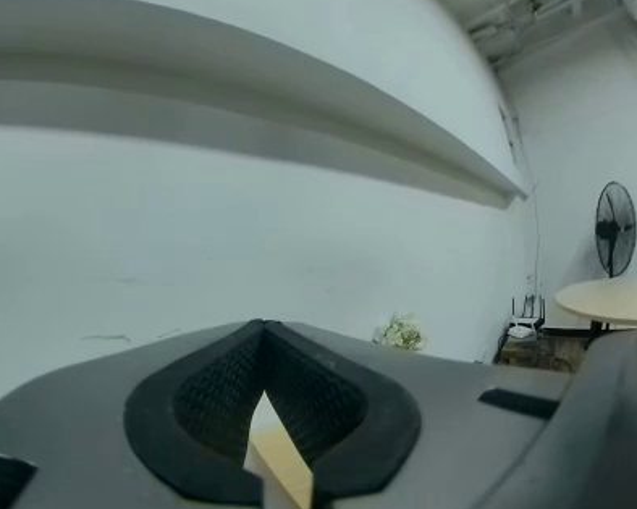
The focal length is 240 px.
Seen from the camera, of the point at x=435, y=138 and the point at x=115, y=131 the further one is the point at x=435, y=138.
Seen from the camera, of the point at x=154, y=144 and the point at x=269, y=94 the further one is the point at x=269, y=94.
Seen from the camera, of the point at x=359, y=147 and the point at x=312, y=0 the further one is the point at x=359, y=147.
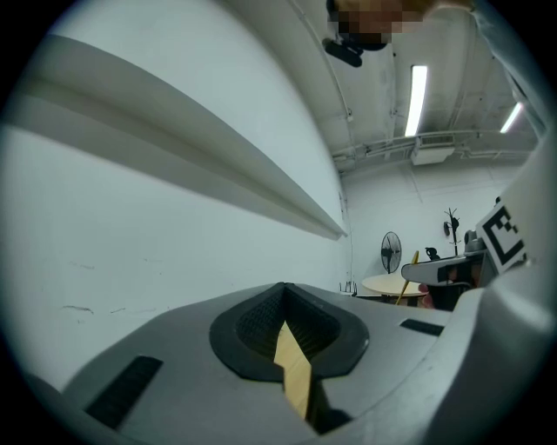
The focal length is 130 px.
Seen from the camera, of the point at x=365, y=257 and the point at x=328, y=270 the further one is the point at x=365, y=257.
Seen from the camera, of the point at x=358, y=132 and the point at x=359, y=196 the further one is the point at x=359, y=196.
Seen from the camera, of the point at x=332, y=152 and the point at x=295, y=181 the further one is the point at x=332, y=152.
